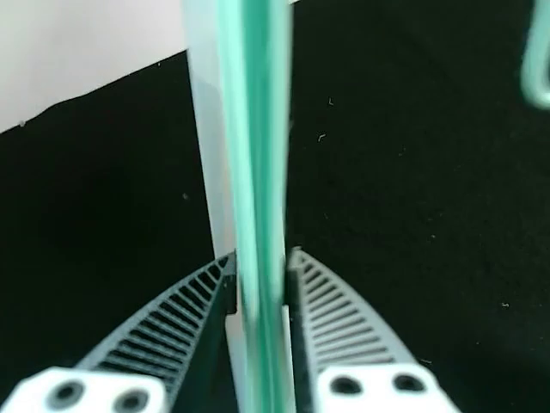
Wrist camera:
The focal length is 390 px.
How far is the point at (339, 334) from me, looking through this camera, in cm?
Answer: 9.5
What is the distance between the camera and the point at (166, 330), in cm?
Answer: 9.9
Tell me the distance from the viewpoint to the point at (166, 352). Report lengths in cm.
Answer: 9.1
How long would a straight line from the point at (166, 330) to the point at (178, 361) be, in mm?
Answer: 11
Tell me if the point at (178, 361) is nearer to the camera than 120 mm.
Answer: Yes
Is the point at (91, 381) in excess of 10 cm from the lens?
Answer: No
